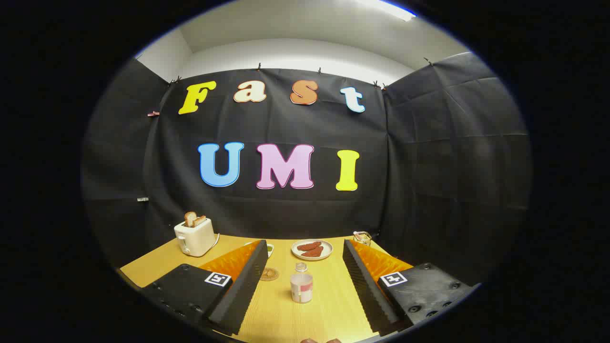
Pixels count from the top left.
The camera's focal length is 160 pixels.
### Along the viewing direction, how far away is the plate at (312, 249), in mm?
675 millimetres

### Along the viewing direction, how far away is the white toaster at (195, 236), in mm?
486 millimetres

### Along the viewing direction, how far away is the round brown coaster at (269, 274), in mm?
450 millimetres

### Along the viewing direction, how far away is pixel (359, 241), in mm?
615 millimetres

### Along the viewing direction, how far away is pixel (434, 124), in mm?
681 millimetres

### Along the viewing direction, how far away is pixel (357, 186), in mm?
1023 millimetres

